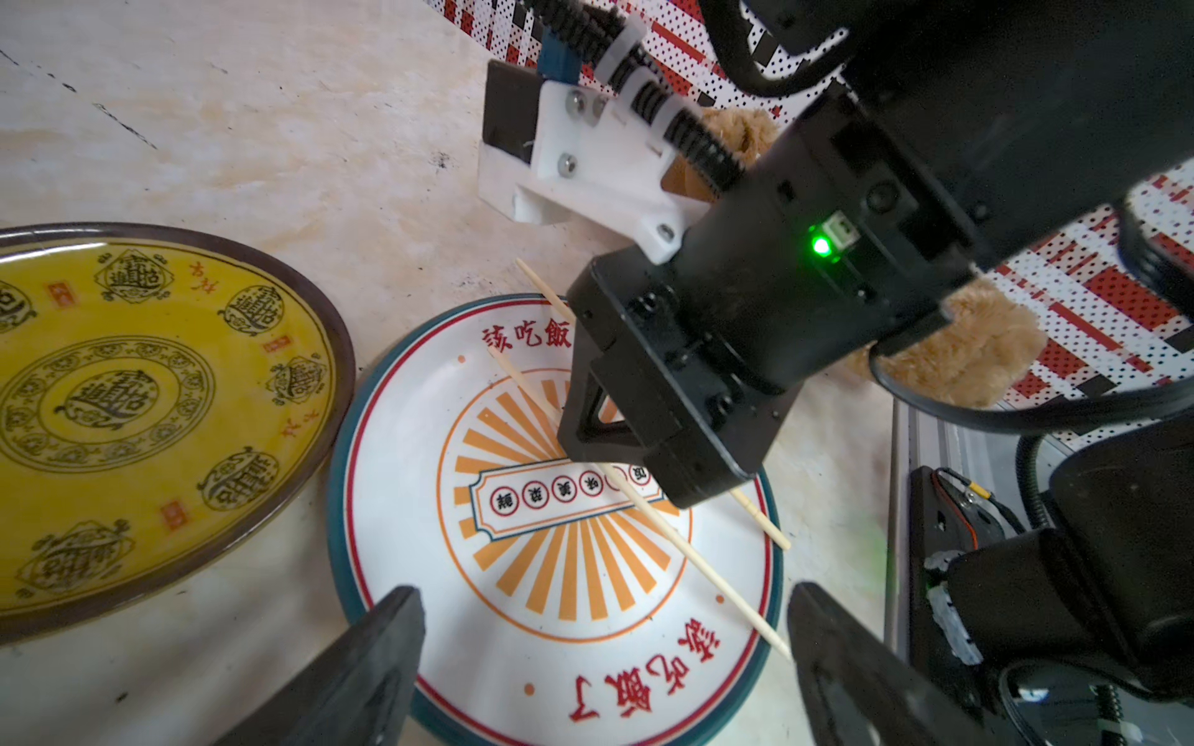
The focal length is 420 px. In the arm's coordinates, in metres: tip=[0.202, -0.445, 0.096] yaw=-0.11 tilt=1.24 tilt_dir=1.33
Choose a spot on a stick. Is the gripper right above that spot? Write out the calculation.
Stick: pixel (657, 519)
Spot straight below the gripper: (525, 668)
Error right in the picture ≈ 0.057 m
Error up in the picture ≈ 0.060 m
Picture right, in the arm's axes = (cos(yaw), sin(yaw)) = (cos(-0.11), sin(-0.11)) = (0.994, -0.110)
Picture up, in the arm's axes = (-sin(yaw), cos(yaw)) = (0.110, 0.994)
Move = error right · picture right + error up · picture up = 0.057 · (0.994, -0.110) + 0.060 · (0.110, 0.994) = (0.063, 0.053) m
Target = tip + move = (0.202, -0.445) + (0.063, 0.053) = (0.265, -0.392) m
Distance to move = √(0.063² + 0.053²) = 0.082 m
Lined up (within 0.02 m)? 0.082 ≥ 0.02, so no
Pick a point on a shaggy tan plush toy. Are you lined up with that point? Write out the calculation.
Shaggy tan plush toy: pixel (964, 366)
Spot straight below the gripper: (525, 668)
Error right in the picture ≈ 0.192 m
Error up in the picture ≈ 0.120 m
Picture right, in the arm's axes = (cos(yaw), sin(yaw)) = (cos(-0.11), sin(-0.11)) = (0.994, -0.110)
Picture up, in the arm's axes = (-sin(yaw), cos(yaw)) = (0.110, 0.994)
Move = error right · picture right + error up · picture up = 0.192 · (0.994, -0.110) + 0.120 · (0.110, 0.994) = (0.204, 0.098) m
Target = tip + move = (0.202, -0.445) + (0.204, 0.098) = (0.406, -0.347) m
Distance to move = √(0.204² + 0.098²) = 0.226 m
Lined up (within 0.02 m)? 0.226 ≥ 0.02, so no
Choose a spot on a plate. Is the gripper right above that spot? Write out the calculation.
Plate: pixel (176, 350)
Spot straight below the gripper: (525, 668)
Error right in the picture ≈ -0.155 m
Error up in the picture ≈ 0.093 m
Picture right, in the arm's axes = (cos(yaw), sin(yaw)) = (cos(-0.11), sin(-0.11)) = (0.994, -0.110)
Picture up, in the arm's axes = (-sin(yaw), cos(yaw)) = (0.110, 0.994)
Move = error right · picture right + error up · picture up = -0.155 · (0.994, -0.110) + 0.093 · (0.110, 0.994) = (-0.144, 0.109) m
Target = tip + move = (0.202, -0.445) + (-0.144, 0.109) = (0.058, -0.336) m
Distance to move = √((-0.144)² + 0.109²) = 0.181 m
Lined up (within 0.02 m)? 0.181 ≥ 0.02, so no
